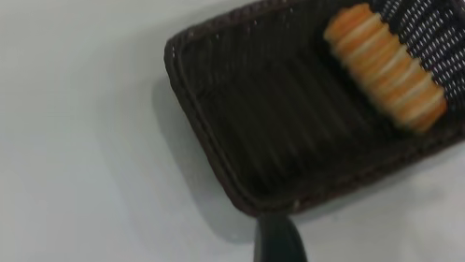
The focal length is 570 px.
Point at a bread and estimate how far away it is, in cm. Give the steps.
Location: (386, 65)
Opposite edges: (337, 15), (433, 123)
Apparent size = sqrt((433 - 337)^2 + (123 - 15)^2) = 144 px
Real size: about 14.5 cm
Distance from the camera = focal length * real size / apparent size = 570 * 14.5 / 144 = 57.4 cm
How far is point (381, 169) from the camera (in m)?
0.489
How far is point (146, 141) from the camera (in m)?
0.596
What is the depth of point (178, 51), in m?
0.527
